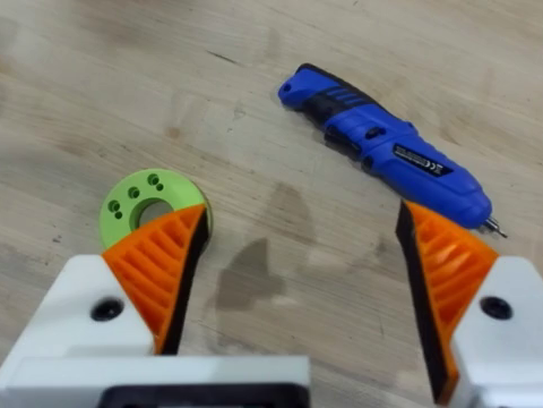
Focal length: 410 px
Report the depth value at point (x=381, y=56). ~34.9 centimeters.
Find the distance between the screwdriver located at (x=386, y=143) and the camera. ~29.1 centimeters.
